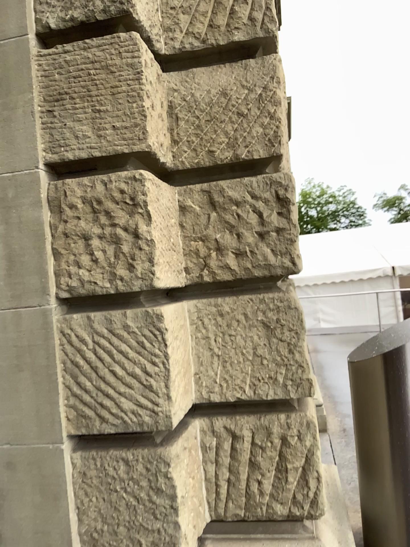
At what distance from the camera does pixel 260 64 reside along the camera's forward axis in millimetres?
1960

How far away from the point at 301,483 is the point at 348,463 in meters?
1.96

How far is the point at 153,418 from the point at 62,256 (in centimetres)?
69

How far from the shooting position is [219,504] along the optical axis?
196 centimetres

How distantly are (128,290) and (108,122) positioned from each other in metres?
0.63

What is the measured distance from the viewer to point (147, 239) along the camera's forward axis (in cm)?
165

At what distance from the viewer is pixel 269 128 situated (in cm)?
192

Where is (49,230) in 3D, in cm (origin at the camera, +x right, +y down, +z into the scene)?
(-59, -15, 171)

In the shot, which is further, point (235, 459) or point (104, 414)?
point (235, 459)

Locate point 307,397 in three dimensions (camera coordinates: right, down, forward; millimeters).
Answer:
(424, 523, 1905)

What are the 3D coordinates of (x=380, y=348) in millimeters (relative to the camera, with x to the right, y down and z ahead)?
(812, 356, 2131)

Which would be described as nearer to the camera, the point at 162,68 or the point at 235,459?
the point at 235,459

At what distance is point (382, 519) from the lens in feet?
6.86

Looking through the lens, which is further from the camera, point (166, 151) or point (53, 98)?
point (166, 151)

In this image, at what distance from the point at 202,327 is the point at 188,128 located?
865 mm

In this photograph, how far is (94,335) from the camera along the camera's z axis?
169 centimetres

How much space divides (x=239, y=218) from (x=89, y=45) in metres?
0.88

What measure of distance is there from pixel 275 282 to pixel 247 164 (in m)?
0.53

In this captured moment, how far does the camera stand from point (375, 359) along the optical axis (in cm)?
210

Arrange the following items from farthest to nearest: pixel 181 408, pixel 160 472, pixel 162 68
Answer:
pixel 162 68 → pixel 181 408 → pixel 160 472

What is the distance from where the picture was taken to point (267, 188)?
1938 mm

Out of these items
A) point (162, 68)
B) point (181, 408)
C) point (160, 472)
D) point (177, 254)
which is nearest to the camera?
point (160, 472)

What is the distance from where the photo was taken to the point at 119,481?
65.9 inches
